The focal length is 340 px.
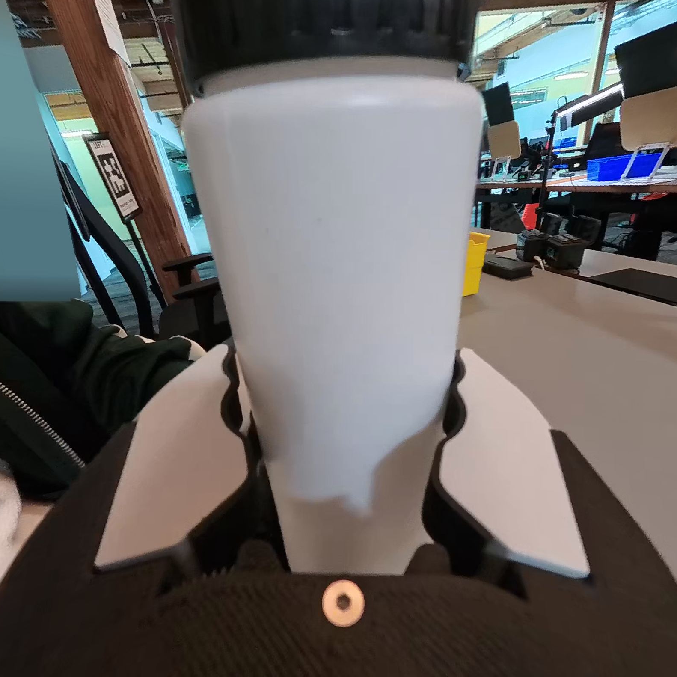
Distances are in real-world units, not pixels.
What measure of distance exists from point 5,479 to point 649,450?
48.4cm

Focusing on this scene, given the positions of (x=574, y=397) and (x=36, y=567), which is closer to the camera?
(x=36, y=567)

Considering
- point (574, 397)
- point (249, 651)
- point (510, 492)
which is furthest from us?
point (574, 397)

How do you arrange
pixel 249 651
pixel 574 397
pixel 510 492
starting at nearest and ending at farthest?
pixel 249 651 → pixel 510 492 → pixel 574 397

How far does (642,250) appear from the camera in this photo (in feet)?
6.25

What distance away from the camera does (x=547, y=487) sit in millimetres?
70

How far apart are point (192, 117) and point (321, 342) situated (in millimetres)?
54

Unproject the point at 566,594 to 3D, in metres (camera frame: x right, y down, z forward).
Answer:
(0.037, 0.042, 0.052)

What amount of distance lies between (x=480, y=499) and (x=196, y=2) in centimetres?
10.7

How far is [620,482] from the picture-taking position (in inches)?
9.83

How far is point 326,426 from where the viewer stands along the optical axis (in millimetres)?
97

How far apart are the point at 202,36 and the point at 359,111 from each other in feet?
0.11

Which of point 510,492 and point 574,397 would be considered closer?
point 510,492

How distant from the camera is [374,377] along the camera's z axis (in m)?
0.09

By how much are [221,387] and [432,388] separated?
0.06m

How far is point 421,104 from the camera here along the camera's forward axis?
0.07m

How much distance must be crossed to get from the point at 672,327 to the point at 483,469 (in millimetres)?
549

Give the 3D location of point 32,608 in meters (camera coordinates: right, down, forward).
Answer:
(-0.046, 0.041, 0.050)

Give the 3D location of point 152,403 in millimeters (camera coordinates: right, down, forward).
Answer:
(-50, 19, 94)

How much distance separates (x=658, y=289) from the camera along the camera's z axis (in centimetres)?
55.4

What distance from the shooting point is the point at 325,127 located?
67mm

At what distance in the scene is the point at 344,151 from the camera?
68 millimetres
